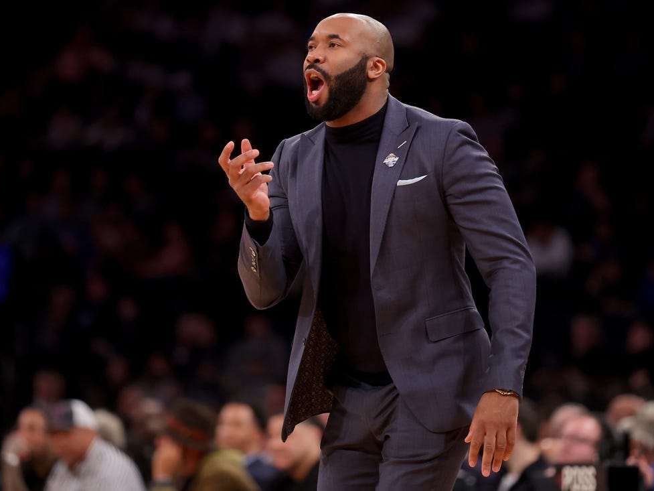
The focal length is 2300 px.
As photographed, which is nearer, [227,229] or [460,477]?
[460,477]

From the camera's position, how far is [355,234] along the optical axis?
6.58 m

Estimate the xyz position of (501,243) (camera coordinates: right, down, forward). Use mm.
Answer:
(471, -5, 6210)

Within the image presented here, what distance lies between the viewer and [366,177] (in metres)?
6.65

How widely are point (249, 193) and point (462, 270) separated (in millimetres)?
713

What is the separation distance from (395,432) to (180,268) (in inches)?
685

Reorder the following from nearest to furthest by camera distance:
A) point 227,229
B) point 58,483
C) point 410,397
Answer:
1. point 410,397
2. point 58,483
3. point 227,229

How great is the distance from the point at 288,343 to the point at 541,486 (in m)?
8.75

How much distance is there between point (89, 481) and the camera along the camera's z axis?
47.2ft

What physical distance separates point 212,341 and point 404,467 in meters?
15.9

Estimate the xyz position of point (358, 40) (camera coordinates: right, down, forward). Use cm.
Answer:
(9, -60, 670)

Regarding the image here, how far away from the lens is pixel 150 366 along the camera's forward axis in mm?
21768

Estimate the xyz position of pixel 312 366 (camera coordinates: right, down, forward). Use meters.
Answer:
(-0.04, 0.35, 6.65)

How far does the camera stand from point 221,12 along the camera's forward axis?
27.2 metres

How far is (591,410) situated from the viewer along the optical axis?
17.9 meters

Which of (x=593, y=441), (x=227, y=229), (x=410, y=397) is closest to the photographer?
(x=410, y=397)

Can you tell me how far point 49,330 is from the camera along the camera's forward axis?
22379 millimetres

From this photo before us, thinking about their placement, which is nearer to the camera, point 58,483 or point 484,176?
point 484,176

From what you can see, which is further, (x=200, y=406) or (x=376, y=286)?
(x=200, y=406)

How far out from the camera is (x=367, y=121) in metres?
6.76

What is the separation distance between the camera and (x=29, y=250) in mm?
23130

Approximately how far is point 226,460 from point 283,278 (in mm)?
6462

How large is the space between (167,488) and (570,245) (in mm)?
9097
